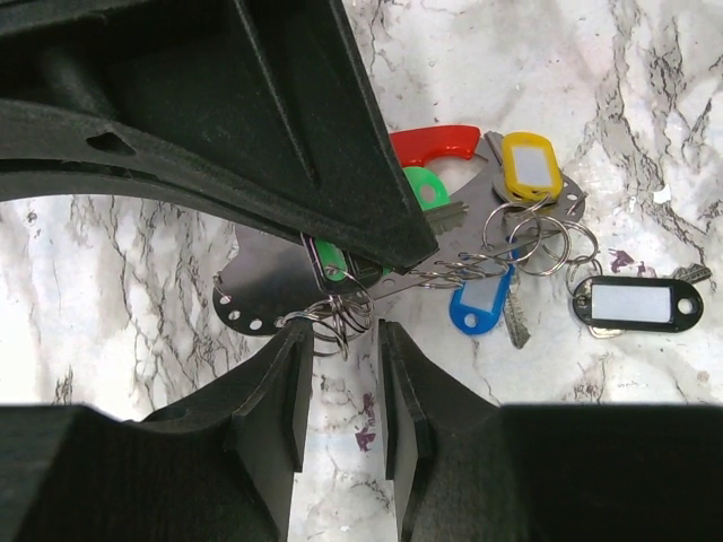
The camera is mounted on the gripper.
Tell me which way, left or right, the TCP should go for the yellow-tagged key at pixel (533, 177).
Right
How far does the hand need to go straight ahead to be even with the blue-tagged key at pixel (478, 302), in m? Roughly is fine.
0.04 m
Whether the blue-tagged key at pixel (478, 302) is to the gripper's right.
Yes
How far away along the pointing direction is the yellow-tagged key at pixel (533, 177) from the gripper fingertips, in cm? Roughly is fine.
7 cm
